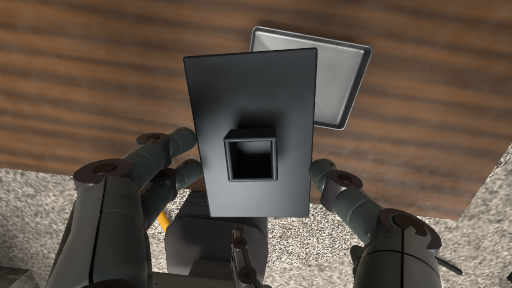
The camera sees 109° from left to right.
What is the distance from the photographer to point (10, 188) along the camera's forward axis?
163.8cm

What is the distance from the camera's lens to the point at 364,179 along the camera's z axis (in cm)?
46.2

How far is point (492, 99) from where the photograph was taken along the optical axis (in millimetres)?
377

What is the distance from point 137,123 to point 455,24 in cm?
66.6

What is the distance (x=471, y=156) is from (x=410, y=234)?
569mm

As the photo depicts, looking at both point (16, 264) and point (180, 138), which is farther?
point (16, 264)

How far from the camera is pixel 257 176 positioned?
0.113 meters

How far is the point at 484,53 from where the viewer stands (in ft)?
1.138

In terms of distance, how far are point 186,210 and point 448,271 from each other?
259.5cm

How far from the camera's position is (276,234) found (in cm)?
169.6

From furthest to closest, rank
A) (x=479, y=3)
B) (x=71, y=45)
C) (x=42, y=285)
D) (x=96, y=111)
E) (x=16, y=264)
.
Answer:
1. (x=42, y=285)
2. (x=16, y=264)
3. (x=96, y=111)
4. (x=71, y=45)
5. (x=479, y=3)

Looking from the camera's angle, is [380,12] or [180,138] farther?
[380,12]

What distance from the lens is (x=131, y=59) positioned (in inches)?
14.99

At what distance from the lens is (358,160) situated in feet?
1.454

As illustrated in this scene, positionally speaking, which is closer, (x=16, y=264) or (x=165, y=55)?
(x=165, y=55)

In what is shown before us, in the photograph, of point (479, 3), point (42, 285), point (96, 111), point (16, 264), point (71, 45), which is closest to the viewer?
point (479, 3)

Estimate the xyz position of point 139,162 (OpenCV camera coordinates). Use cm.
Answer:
(-5.0, 0.8, 8.0)

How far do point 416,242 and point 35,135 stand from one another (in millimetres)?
724

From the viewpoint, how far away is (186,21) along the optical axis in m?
0.350

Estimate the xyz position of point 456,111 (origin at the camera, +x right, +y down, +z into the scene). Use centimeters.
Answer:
(42.2, -6.8, 38.9)

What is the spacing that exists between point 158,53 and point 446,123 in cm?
62.6

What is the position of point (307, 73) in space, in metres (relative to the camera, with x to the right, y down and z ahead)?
(0.030, -0.041, 0.108)

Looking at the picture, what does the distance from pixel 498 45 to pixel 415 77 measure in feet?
0.464
